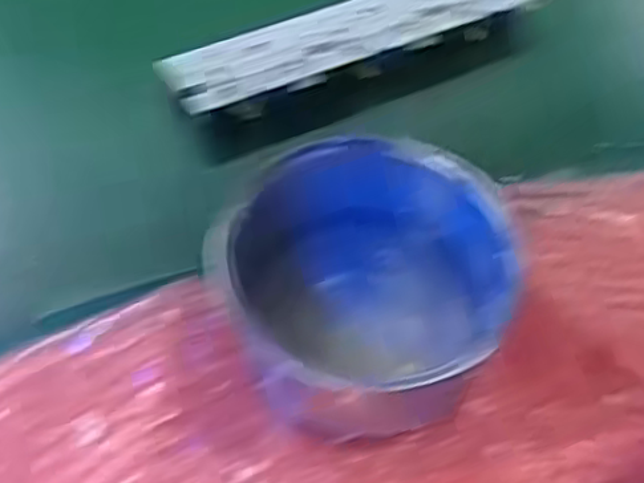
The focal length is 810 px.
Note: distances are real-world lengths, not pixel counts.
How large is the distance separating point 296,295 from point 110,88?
29.6 centimetres

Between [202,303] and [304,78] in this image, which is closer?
[202,303]

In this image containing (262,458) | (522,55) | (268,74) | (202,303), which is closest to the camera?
(262,458)

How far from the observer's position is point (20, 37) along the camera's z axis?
0.581 m

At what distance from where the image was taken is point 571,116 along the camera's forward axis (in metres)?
0.569

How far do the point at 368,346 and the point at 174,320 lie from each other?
3.47 inches

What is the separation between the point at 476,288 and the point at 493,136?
0.294 metres

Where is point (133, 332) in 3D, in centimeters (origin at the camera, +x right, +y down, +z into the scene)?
(-8.5, 4.1, 36.4)

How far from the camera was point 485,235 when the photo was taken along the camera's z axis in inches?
13.56

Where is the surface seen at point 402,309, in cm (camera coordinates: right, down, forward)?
(3.6, 3.1, 36.3)

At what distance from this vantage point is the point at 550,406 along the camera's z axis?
1.182ft

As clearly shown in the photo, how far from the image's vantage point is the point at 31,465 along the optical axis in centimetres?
33.0

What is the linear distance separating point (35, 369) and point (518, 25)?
0.406 metres

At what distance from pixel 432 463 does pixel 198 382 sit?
4.11 inches

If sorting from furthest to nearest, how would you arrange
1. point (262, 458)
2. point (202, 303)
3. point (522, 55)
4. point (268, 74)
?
point (522, 55) > point (268, 74) > point (202, 303) > point (262, 458)

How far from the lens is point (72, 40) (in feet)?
1.933

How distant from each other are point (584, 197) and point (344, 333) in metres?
0.156

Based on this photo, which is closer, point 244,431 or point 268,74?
point 244,431

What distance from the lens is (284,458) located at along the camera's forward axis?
33.4cm

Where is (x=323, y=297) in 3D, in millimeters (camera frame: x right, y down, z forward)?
(1, 26, 371)

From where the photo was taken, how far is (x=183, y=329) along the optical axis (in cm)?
36.3

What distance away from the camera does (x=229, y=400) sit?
1.133 ft

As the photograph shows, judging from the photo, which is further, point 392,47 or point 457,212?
point 392,47
